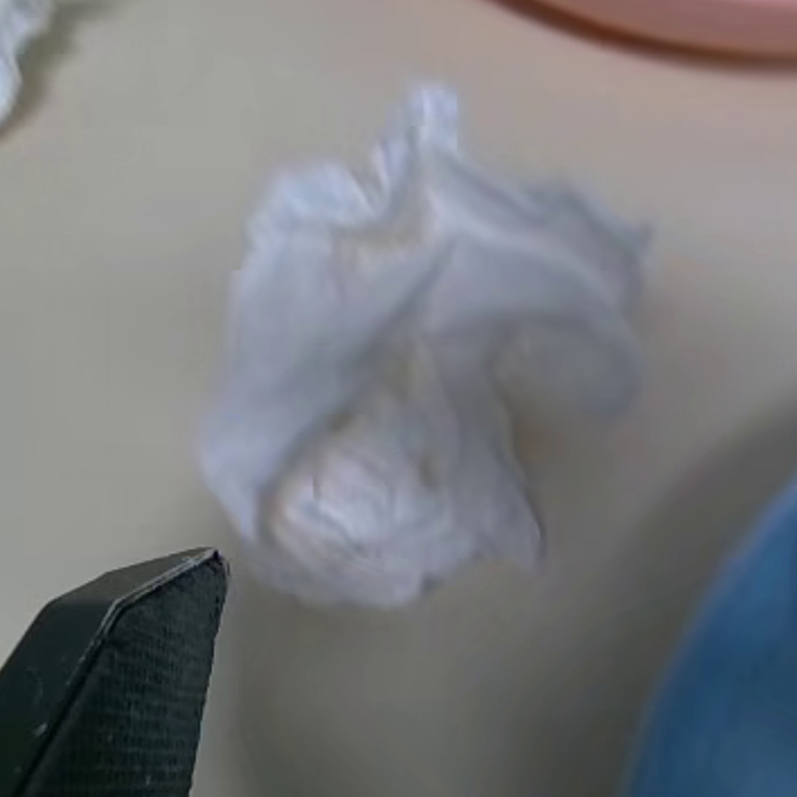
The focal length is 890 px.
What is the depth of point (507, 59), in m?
0.178
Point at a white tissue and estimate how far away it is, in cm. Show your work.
Location: (419, 291)
Edges: (279, 586), (514, 184)
Apparent size = sqrt((514 - 279)^2 + (586 - 184)^2) = 466 px
Actual size: about 6.4 cm
Distance from the camera = focal length * actual size / apparent size = 890 * 6.4 / 466 = 12.2 cm
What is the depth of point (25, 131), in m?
0.160
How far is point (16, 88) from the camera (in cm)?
16.0
